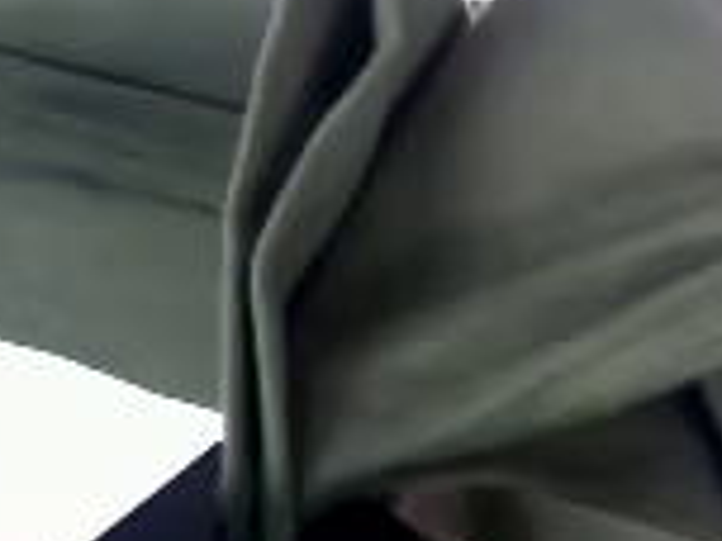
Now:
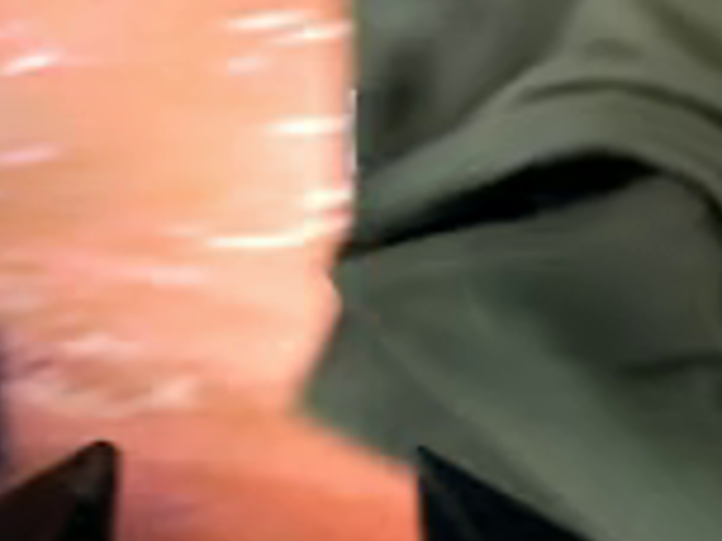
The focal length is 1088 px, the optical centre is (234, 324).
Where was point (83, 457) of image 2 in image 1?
on the gripper
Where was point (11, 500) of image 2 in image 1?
on the gripper
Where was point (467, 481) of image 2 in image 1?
on the gripper
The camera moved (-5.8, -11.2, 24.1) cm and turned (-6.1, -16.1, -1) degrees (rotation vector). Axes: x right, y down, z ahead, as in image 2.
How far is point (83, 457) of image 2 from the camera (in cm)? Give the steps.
Same point in image 1: it moves with the camera, so can't triangulate
Estimated depth: about 15.7 cm
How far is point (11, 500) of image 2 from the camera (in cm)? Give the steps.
Same point in image 1: it moves with the camera, so can't triangulate
Estimated depth: about 14.0 cm
